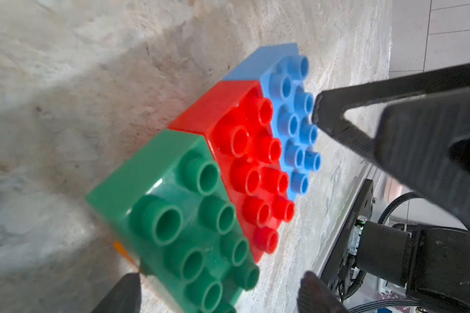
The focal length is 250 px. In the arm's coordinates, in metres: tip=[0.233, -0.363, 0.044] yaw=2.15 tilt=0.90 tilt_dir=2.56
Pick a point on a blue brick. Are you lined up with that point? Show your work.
Blue brick: pixel (276, 66)
Spot straight below the gripper: (220, 279)
Error right in the image ≈ 0.038 m
Error up in the image ≈ 0.076 m
Image right, in the arm's axes = (cos(yaw), sin(yaw)) = (cos(2.15), sin(2.15)) = (-0.547, 0.837)
Image up, in the arm's axes = (-sin(yaw), cos(yaw)) = (-0.837, -0.547)
Move = error right * image right + error up * image up = 0.038 * (-0.547, 0.837) + 0.076 * (-0.837, -0.547) = (-0.084, -0.010) m
Target = tip + move = (0.233, -0.363) + (-0.084, -0.010) = (0.149, -0.373) m
Length of the move = sqrt((-0.084)^2 + (-0.010)^2) = 0.085 m
Lined up (within 0.02 m)? 0.085 >= 0.02, so no
